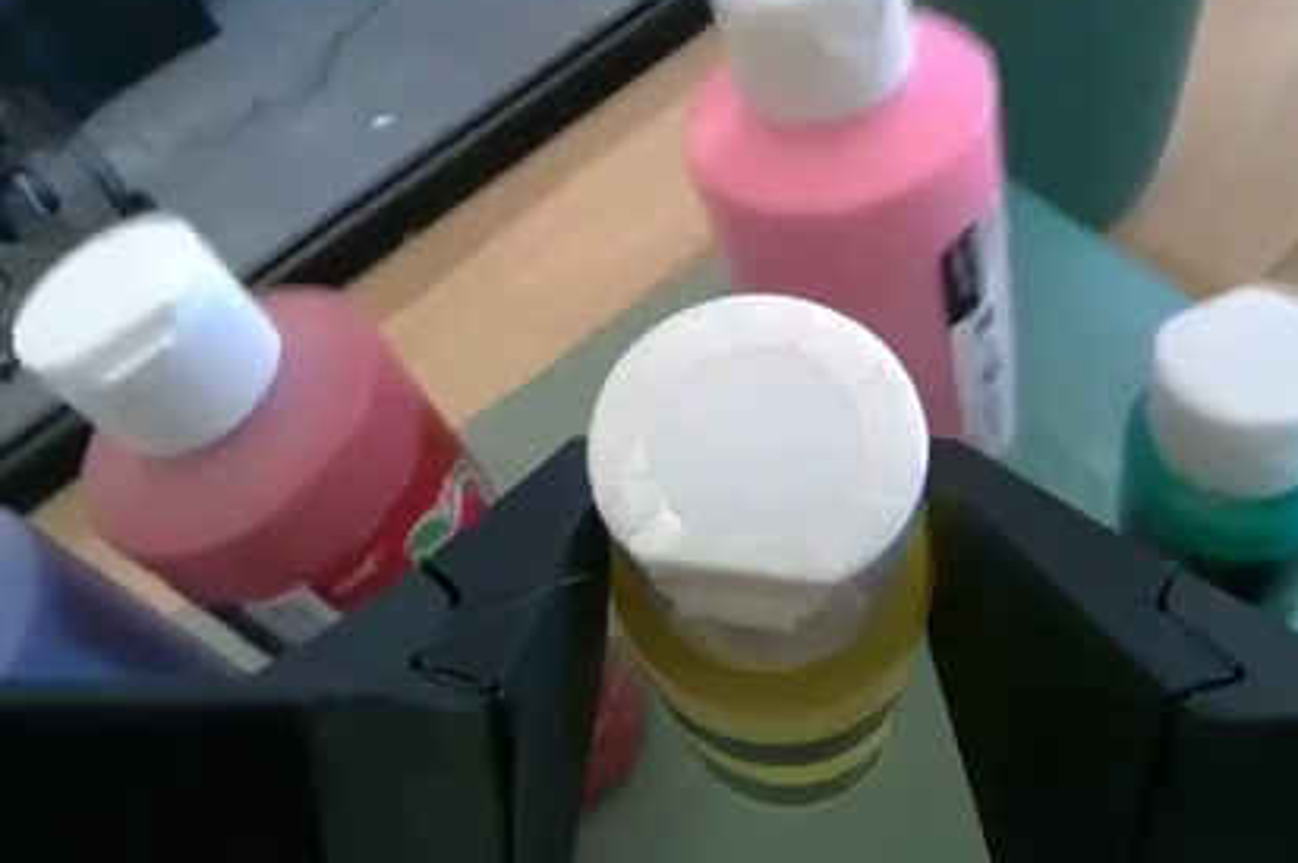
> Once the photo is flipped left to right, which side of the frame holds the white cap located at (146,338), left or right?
right
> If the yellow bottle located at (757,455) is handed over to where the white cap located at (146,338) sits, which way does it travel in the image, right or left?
left
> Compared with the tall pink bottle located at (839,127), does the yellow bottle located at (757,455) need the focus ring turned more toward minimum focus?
yes
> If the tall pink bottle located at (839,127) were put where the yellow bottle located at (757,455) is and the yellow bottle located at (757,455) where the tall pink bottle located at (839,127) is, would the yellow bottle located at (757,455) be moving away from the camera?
yes
